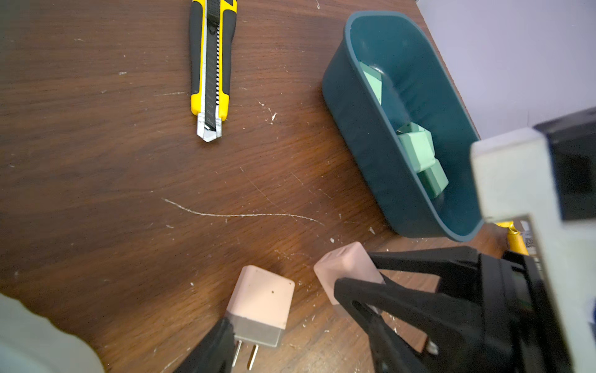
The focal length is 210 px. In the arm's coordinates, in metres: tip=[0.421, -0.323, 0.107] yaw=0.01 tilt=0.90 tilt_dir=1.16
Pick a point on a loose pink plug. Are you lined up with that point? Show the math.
Loose pink plug: at (261, 303)
Spot straight below the gripper: (261, 307)
Offset right in the picture ≈ 0.000 m
Offset up in the picture ≈ 0.002 m
Picture right, in the arm's axes = (cos(yaw), sin(yaw)) = (cos(0.01), sin(0.01)) = (1.000, 0.010)
Picture up, in the arm's axes = (-sin(yaw), cos(yaw)) = (-0.010, 1.000)
Move = offset right × picture right + offset up × picture up = 0.000 × (1.000, 0.010) + 0.002 × (-0.010, 1.000) = (0.000, 0.002) m
Target = tip + move = (0.421, -0.323) + (0.000, 0.002) = (0.421, -0.321) m
Distance to move = √(0.000² + 0.002²) = 0.002 m
Lined up (within 0.02 m)? 0.002 < 0.02, so yes
